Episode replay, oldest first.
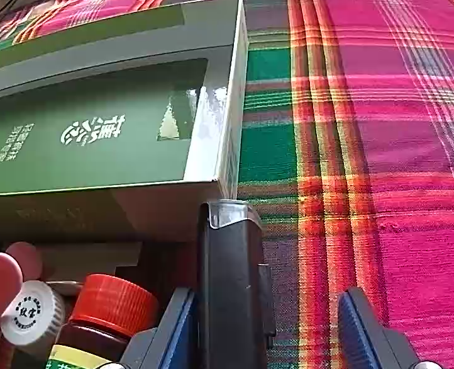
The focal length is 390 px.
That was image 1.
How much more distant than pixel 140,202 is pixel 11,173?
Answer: Estimated 0.068 meters.
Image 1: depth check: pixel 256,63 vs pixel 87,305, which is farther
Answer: Pixel 256,63 is further.
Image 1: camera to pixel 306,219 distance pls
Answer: It's about 0.148 meters away.
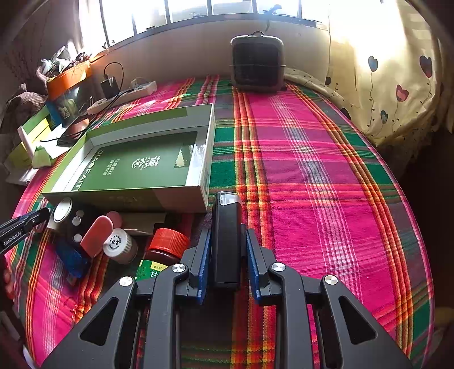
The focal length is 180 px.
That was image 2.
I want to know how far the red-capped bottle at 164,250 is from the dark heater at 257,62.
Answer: They're about 0.366 meters apart.
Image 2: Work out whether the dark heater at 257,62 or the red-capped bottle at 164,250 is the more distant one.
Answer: I'd go with the dark heater.
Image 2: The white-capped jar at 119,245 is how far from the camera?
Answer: The camera is 0.114 meters from the white-capped jar at 119,245.
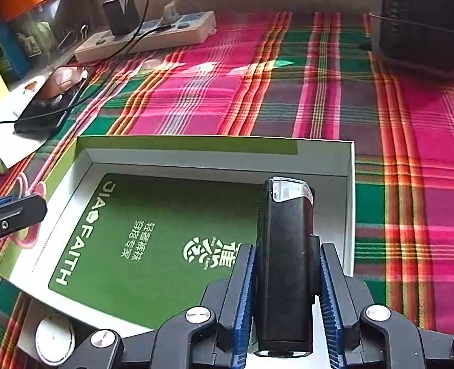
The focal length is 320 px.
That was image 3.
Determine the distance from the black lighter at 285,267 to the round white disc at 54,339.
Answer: About 0.151 meters apart.
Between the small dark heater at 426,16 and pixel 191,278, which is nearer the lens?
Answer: The nearer one is pixel 191,278.
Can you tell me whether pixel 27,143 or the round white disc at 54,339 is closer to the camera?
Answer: The round white disc at 54,339 is the nearer one.
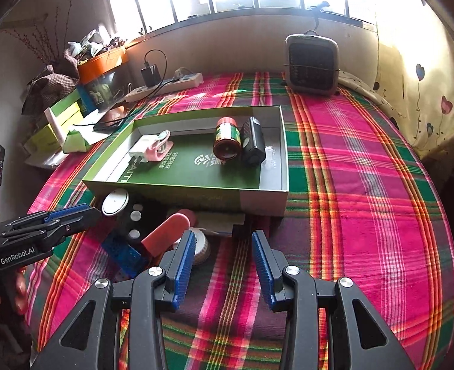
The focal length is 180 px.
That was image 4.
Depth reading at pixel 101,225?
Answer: It's 0.180 meters away.
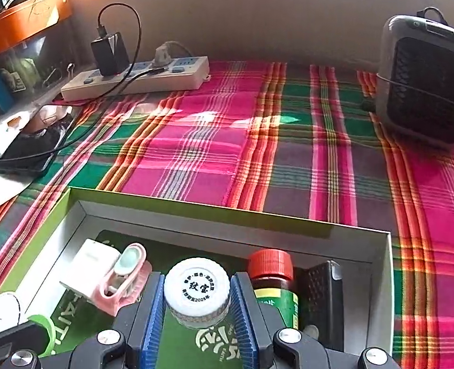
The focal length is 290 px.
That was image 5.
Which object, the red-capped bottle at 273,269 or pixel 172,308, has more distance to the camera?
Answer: The red-capped bottle at 273,269 lies farther out.
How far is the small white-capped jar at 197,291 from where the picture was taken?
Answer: That's 0.109 meters.
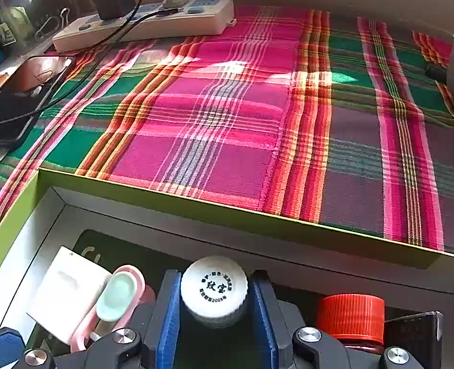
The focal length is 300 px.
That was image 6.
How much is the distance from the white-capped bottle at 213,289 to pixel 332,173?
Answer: I'd say 0.099 meters.
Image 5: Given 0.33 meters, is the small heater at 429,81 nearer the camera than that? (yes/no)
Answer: Yes
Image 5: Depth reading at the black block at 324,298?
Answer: 0.142 meters from the camera.
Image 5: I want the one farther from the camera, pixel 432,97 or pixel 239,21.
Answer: Pixel 239,21 is farther.
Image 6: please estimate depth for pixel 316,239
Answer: Somewhere near 0.110 meters.
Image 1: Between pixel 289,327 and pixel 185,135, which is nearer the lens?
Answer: Pixel 289,327 is closer.
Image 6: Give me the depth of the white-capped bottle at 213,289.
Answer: Close to 0.111 meters.
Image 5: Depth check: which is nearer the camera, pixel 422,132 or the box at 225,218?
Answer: That would be the box at 225,218.
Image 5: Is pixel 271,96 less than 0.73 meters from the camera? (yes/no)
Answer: Yes
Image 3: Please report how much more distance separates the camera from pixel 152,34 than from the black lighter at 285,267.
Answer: Depth difference is 0.335 meters.
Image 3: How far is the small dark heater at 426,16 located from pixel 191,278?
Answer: That's roughly 0.315 meters.
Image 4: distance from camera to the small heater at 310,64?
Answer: It's about 0.285 meters away.
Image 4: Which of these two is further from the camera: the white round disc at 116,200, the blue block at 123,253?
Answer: The white round disc is further away.
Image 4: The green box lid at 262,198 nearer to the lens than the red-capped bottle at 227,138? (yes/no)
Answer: Yes
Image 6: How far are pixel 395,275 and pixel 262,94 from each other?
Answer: Roughly 0.159 meters.
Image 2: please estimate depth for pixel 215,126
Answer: I'd say 0.242 meters.
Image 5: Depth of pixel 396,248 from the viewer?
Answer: It's about 0.189 meters away.
